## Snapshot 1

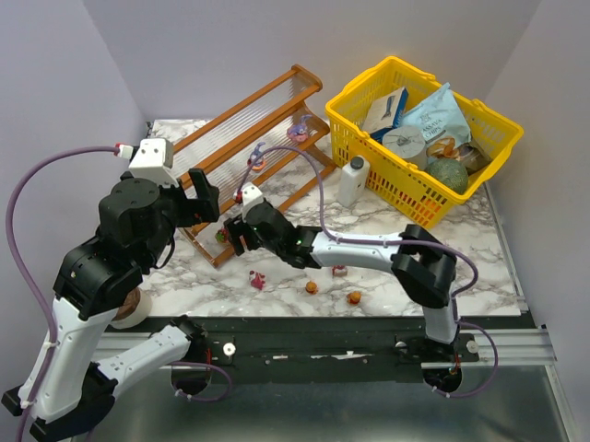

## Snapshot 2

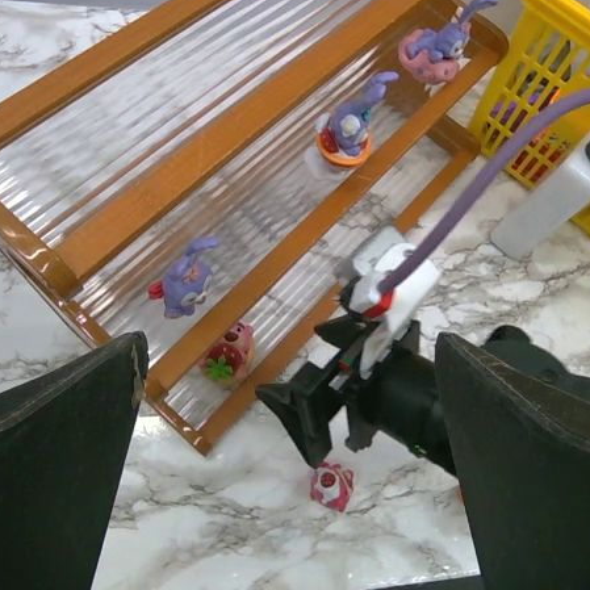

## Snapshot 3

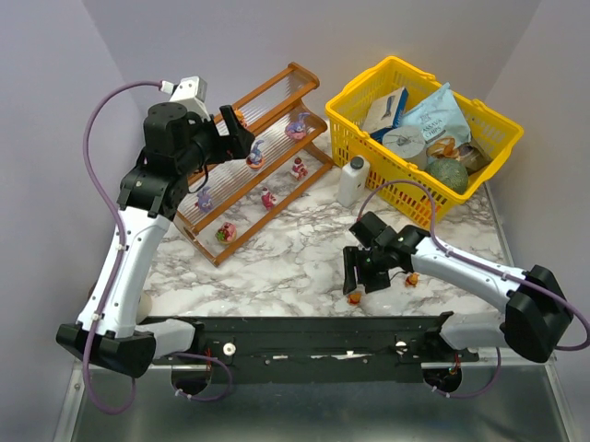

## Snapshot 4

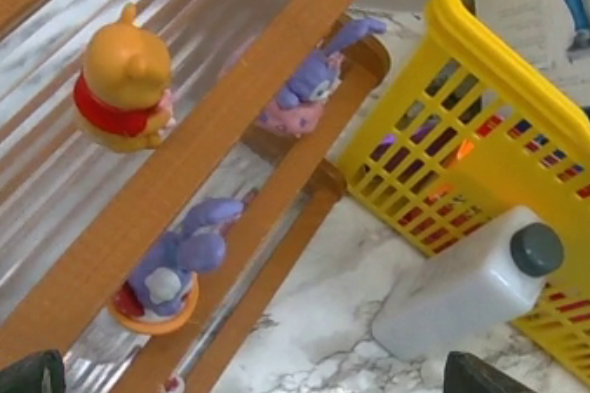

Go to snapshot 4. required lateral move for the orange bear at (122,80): left
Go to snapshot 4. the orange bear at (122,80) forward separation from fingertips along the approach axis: 4 inches
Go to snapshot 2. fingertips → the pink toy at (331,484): 15 inches
